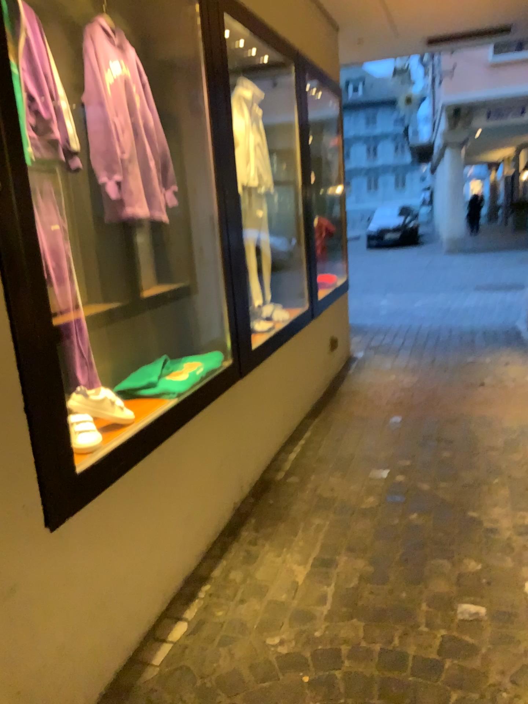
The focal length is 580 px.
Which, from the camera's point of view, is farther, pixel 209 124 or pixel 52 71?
pixel 209 124

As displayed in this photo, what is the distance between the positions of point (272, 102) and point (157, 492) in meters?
2.39

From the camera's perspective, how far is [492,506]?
249 cm

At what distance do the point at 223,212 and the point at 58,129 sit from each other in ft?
2.87

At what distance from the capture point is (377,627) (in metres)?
1.81

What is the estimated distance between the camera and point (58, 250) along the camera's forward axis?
1708 mm

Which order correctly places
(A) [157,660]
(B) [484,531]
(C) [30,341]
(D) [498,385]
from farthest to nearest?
(D) [498,385] → (B) [484,531] → (A) [157,660] → (C) [30,341]

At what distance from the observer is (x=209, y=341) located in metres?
2.62

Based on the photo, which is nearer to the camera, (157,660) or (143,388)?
(157,660)

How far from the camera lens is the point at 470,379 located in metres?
4.21

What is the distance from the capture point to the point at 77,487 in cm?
151

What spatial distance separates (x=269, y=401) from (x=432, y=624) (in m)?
1.49

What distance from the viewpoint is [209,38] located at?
2.33 meters

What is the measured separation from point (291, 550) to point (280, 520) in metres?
0.26

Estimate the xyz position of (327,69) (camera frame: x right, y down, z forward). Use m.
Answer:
(0.48, -2.06, 4.36)

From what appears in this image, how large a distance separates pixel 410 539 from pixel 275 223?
7.17ft

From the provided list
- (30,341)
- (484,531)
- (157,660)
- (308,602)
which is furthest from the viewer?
(484,531)

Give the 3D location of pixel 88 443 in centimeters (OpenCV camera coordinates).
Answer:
(-50, 28, 166)

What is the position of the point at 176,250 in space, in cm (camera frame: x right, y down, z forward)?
(-37, -40, 248)

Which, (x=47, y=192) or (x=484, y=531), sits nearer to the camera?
(x=47, y=192)

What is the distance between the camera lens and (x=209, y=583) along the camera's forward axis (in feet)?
7.02

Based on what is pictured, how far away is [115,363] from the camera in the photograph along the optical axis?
217cm

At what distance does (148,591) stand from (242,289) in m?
1.31
